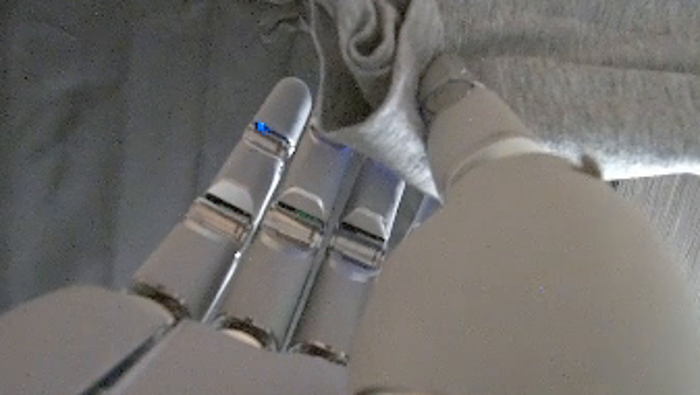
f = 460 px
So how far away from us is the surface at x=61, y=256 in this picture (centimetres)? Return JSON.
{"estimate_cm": 52.8}
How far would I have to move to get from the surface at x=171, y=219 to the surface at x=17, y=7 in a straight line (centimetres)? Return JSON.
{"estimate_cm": 24.8}
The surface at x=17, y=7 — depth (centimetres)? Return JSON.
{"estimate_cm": 48.1}
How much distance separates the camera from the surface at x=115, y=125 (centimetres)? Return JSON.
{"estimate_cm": 53.6}
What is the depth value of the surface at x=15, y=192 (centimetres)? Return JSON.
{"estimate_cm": 49.9}
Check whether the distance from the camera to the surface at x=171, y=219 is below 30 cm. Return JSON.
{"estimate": false}
